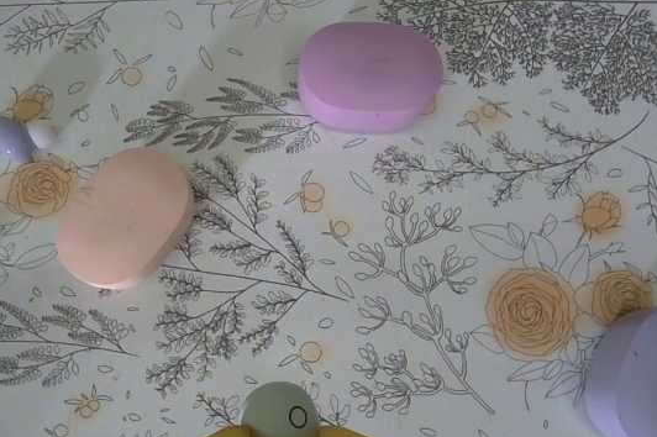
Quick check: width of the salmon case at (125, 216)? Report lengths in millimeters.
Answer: approx. 42 mm
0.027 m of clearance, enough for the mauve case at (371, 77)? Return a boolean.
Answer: false
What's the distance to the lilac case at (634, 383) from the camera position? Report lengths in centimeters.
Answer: approx. 18.0 cm
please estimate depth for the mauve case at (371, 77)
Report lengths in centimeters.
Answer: approx. 19.4 cm
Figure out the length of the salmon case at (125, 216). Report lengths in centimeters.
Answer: approx. 5.9 cm
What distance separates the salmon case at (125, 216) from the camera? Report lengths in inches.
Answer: approx. 7.2 in
